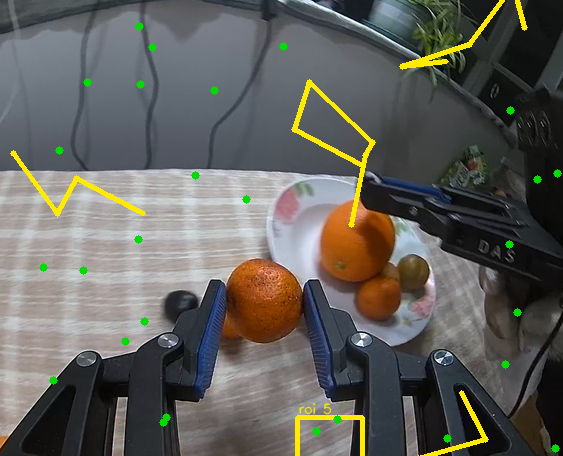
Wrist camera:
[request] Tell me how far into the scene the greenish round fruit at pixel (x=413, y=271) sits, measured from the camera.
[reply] It's roughly 9.1 inches from the lens.
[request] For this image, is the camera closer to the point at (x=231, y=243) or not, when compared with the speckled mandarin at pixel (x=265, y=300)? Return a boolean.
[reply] false
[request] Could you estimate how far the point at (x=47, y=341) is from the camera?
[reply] It's about 4.7 inches away.
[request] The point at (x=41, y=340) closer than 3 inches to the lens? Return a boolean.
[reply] false
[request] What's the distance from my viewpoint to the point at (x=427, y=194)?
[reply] It's about 6.7 inches away.
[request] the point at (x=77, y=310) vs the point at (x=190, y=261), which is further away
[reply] It's the point at (x=190, y=261).
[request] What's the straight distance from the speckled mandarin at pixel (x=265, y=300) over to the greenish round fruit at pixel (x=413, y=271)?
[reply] About 6.9 inches, straight-line.
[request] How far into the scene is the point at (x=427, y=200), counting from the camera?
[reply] I'd say 5.6 inches.
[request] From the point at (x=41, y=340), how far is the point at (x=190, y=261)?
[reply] My estimate is 5.1 inches.
